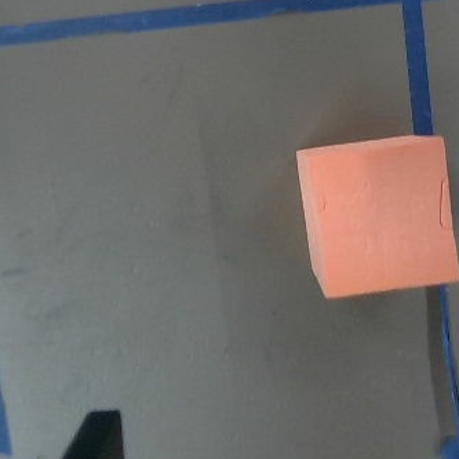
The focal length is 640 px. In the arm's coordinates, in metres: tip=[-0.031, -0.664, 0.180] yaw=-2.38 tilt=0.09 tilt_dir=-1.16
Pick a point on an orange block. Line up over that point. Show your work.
Orange block: at (378, 193)
Spot straight below the gripper: (282, 296)
Offset right in the image ≈ 0.038 m
Offset up in the image ≈ 0.055 m
Image right, in the arm's axes = (cos(yaw), sin(yaw)) = (cos(-2.38), sin(-2.38)) = (-0.724, -0.690)
Image up, in the arm's axes = (-sin(yaw), cos(yaw)) = (0.690, -0.724)
Move = offset right × image right + offset up × image up = 0.038 × (-0.724, -0.690) + 0.055 × (0.690, -0.724) = (0.010, -0.066) m
Goal = tip + move = (-0.031, -0.664) + (0.010, -0.066) = (-0.021, -0.730) m
Distance to move = √(0.010² + (-0.066)²) = 0.067 m
Lined up before the move (within 0.02 m)? 0.067 ≥ 0.02, so no
